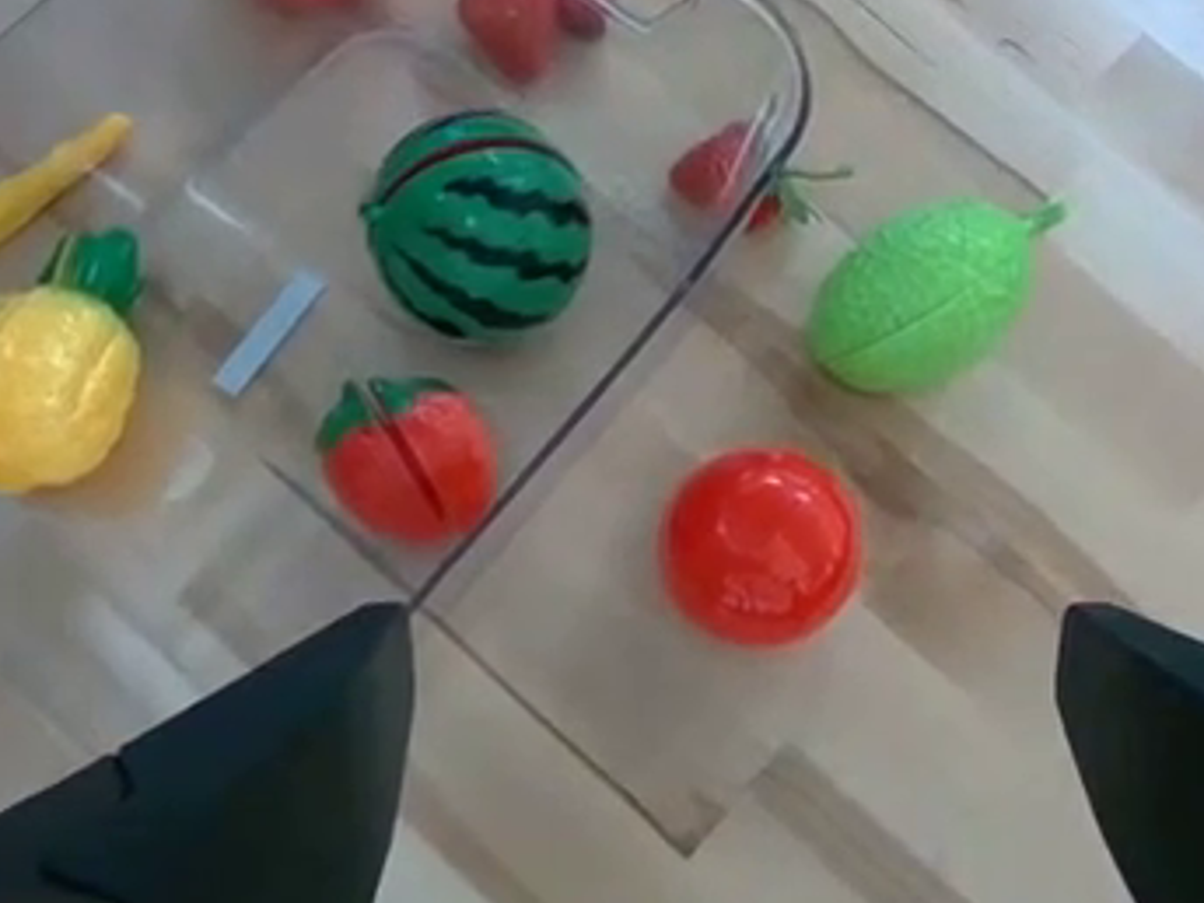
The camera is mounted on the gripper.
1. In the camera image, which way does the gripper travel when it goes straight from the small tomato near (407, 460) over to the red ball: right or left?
right
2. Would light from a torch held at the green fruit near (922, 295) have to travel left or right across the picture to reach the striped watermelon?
left
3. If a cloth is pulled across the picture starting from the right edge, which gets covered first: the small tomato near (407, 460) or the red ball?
the red ball
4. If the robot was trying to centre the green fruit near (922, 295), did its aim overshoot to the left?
yes
